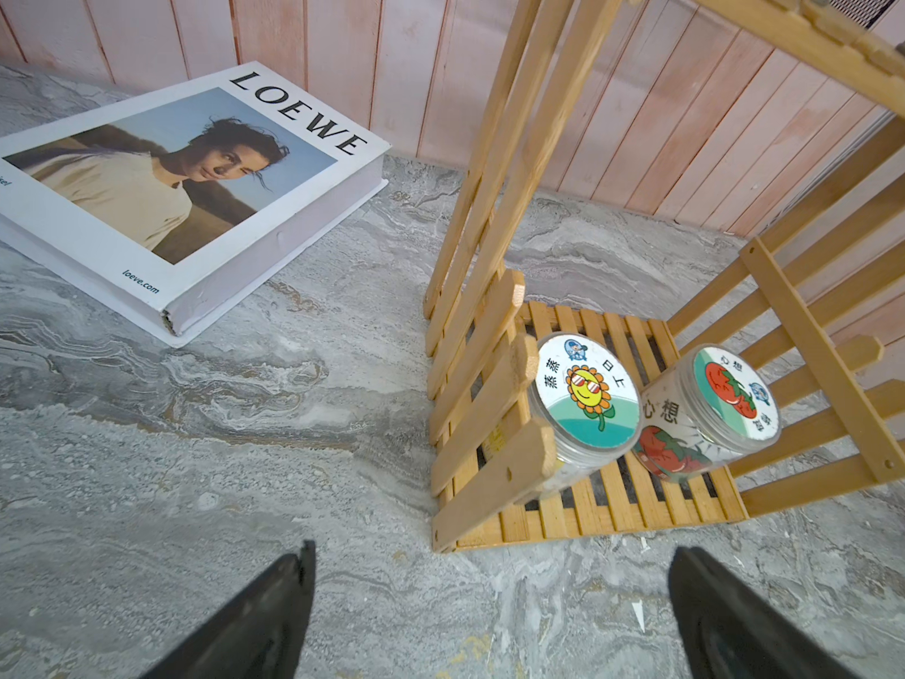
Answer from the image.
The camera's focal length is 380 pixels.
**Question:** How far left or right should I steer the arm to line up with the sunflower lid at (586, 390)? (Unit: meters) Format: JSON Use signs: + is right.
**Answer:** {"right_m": 0.058}

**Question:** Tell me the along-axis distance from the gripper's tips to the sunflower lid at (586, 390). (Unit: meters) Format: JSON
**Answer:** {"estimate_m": 0.136}

